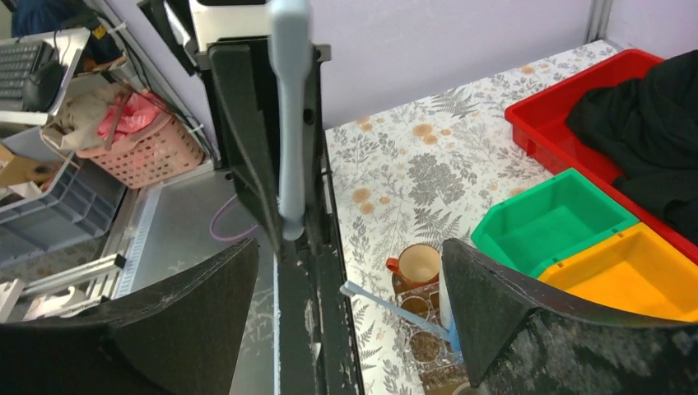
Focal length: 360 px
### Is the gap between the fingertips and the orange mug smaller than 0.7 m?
Yes

